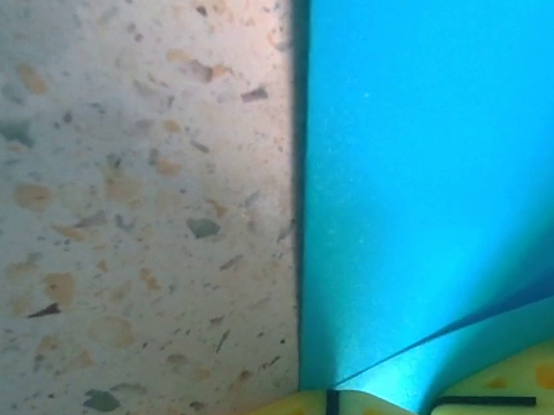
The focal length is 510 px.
Input: Find the real distance, not the image one, between the spot at column 364, row 320 and the spot at column 548, row 410. Use mm. Return JSON.
Output: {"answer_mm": 47}
Input: Pick the nearer of the spot at column 366, row 220 and the spot at column 525, row 295. Return JSON.
Output: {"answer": "spot at column 366, row 220"}
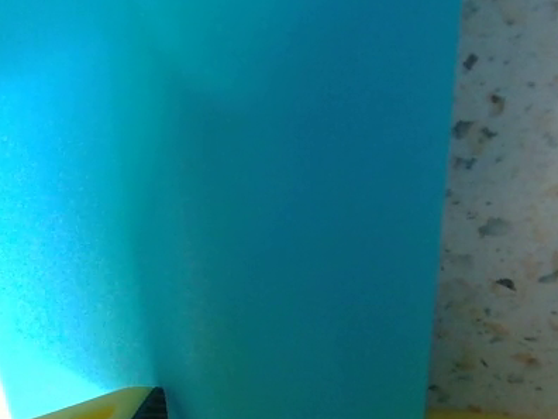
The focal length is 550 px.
Input: Find the real distance, not the image one, between the spot at column 17, row 189 and the spot at column 413, row 23. Use mm. Return JSON.
Output: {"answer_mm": 66}
